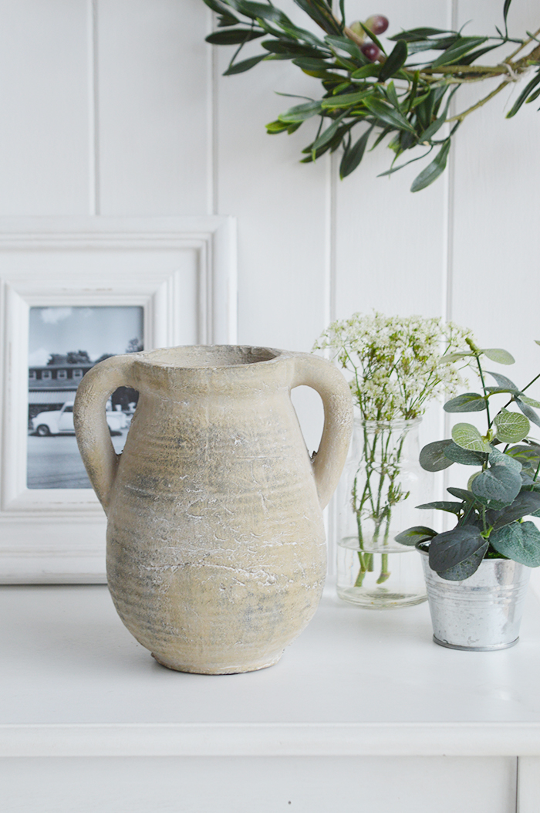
### To pick up the black and white photograph, how wide is it across?
108mm

### What's the biggest dimension of the glass jar located at <381, 516>?
168mm

### Grasp planning: width of the galvanized metal pot?
77mm

### Compute the norm of the vector from the baby's breath flowers located at <384, 401> to the galvanized metal pot located at <477, 604>.
190mm

### Do you know how wide the glass jar located at <381, 516> is?
85mm

### 50mm of clearance, enough for the baby's breath flowers located at <384, 401>? Return a boolean.
false

### If you measured the baby's breath flowers located at <384, 401> with a tape, what would you get along its longest side?
240mm

